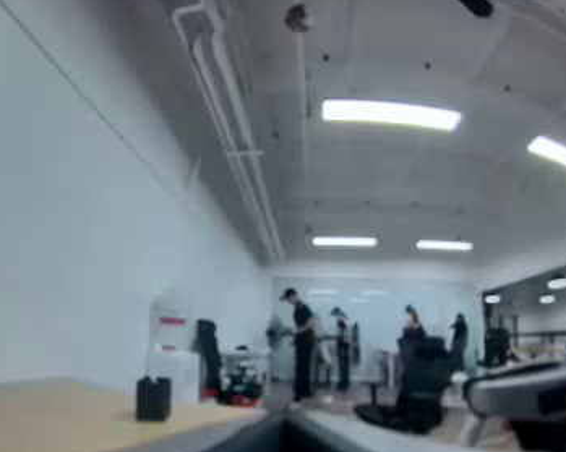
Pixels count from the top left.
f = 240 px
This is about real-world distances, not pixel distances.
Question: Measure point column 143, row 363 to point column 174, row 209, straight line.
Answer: Close to 1.25 meters.

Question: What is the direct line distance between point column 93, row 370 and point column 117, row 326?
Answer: My estimate is 0.30 meters.

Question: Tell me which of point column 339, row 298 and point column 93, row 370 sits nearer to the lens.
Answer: Should be point column 93, row 370.

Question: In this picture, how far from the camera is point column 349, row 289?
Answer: Somewhere near 5.06 meters.

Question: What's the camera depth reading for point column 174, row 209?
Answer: Depth: 2.01 meters.

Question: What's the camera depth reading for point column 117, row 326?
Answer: 1.19 meters from the camera.

